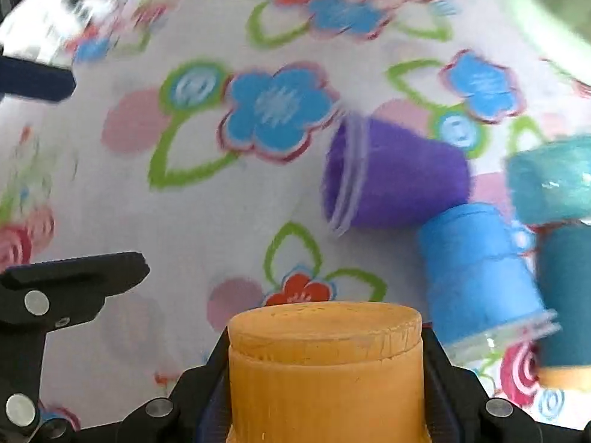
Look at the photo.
Determine the physical width of the purple cup at (385, 177).
5.5 centimeters

For the purple cup at (385, 177) and the blue cup at (572, 177), which is farther from the camera?
The blue cup

